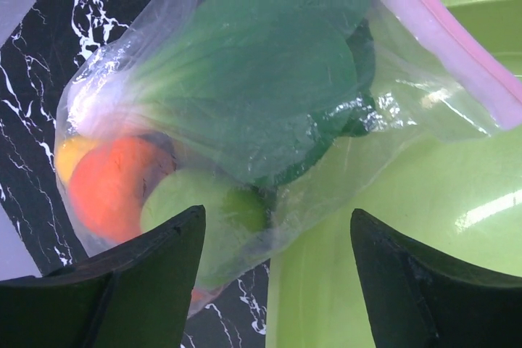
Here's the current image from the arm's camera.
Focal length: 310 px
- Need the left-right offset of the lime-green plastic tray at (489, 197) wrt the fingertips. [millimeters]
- 156 mm to the right.
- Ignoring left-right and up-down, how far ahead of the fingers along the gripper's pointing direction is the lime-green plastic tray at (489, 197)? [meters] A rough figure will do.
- 0.05 m.
